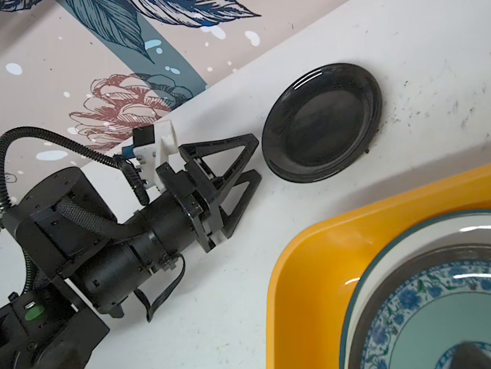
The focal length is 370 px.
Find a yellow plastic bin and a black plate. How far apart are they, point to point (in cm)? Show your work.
Yellow plastic bin: pixel (311, 339), depth: about 29.7 cm
Black plate: pixel (323, 122), depth: about 43.6 cm
Difference across the image: about 17.4 cm
Depth difference = 43.6 - 29.7 = 13.9 cm
Total distance = sqrt(difference across the image^2 + depth difference^2) = sqrt(17.4^2 + 13.9^2) = 22.3 cm
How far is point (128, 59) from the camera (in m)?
0.605
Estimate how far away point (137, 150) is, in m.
0.405
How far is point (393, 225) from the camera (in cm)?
27.8
